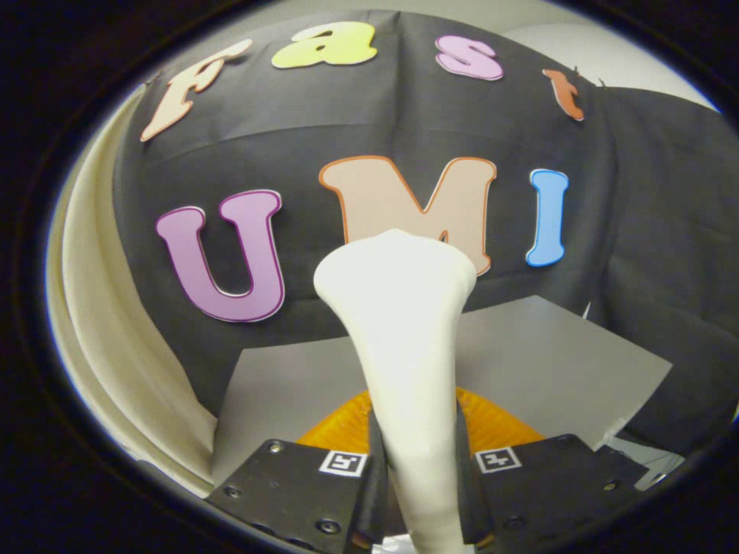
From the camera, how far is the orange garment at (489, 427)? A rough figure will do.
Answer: Approx. 0.08 metres
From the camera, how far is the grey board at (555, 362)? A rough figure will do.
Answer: Approx. 0.22 metres
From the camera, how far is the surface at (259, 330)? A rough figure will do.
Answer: Approx. 0.49 metres
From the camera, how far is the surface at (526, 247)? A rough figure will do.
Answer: Approx. 0.53 metres
